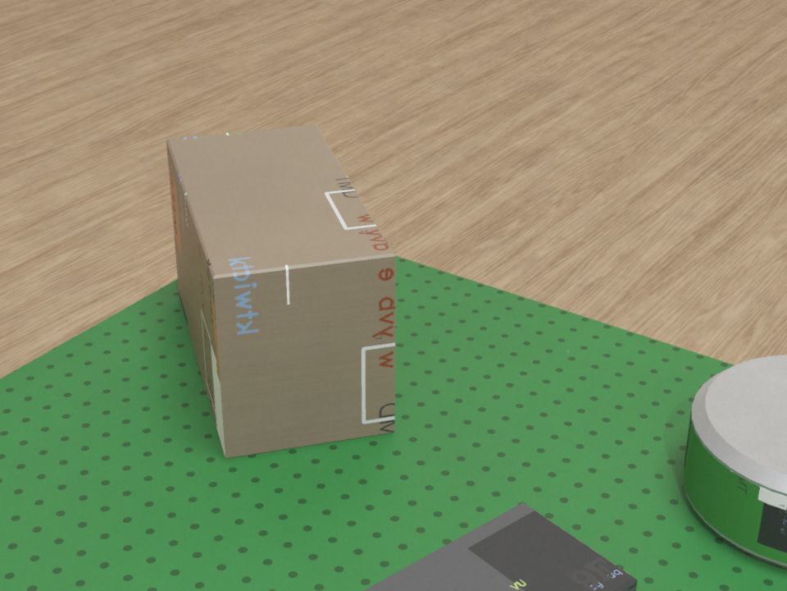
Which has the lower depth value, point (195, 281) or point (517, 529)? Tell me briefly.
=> Point (517, 529) is in front.
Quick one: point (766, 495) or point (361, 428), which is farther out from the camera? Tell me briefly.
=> Point (361, 428) is the more distant one.
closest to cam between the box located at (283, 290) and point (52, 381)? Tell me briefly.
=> The box located at (283, 290), by the look of it.
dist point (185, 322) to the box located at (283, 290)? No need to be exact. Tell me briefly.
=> My estimate is 123 millimetres.
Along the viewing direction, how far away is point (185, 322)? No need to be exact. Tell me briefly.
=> Roughly 565 millimetres from the viewpoint.
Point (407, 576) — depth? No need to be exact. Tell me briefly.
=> Looks like 364 millimetres.
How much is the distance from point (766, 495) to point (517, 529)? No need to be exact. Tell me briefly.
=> 88 millimetres
